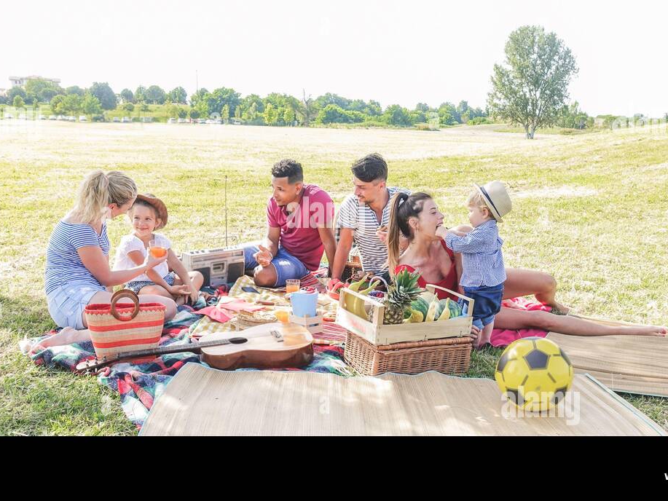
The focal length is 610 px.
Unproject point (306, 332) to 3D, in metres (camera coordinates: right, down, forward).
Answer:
(-0.21, 0.61, 4.51)

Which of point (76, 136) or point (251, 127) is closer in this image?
point (76, 136)

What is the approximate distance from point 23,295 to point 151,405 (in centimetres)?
307

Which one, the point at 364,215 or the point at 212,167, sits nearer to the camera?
the point at 364,215

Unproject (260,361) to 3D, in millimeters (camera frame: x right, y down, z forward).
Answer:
(-510, 770, 4204)

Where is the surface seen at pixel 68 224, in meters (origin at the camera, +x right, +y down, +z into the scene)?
(-2.03, -0.20, 4.60)

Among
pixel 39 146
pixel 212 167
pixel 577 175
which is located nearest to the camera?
pixel 577 175

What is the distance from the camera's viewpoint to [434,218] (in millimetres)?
4801

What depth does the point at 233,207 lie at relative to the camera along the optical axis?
1282 cm

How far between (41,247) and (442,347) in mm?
6206

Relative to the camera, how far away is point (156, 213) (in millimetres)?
5509

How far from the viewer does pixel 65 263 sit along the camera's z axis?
465 centimetres

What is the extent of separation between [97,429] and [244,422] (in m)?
0.83

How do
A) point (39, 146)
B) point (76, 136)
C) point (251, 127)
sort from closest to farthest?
point (39, 146) → point (76, 136) → point (251, 127)

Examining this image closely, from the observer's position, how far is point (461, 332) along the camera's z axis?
4.25 meters

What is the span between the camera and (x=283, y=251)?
6.54 metres

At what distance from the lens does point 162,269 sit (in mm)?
5615

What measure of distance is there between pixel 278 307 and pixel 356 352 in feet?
4.03

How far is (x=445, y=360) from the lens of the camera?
425 centimetres

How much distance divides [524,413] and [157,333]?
2490mm

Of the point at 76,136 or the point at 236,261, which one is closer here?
the point at 236,261

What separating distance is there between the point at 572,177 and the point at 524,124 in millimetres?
45289

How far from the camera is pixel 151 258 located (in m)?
4.72
